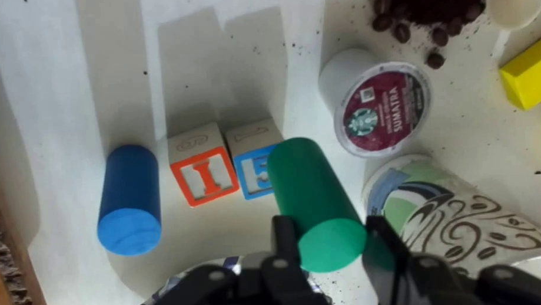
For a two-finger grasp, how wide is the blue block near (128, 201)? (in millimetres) 27 millimetres wide.
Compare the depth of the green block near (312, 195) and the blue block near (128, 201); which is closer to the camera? Closer: the green block
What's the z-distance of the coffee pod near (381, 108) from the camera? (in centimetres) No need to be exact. 20 centimetres.
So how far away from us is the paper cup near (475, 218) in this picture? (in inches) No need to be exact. Roughly 8 inches.
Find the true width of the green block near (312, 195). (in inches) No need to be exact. That'd be about 1 inch.
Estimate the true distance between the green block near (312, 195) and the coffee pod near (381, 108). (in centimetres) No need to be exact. I get 7 centimetres.
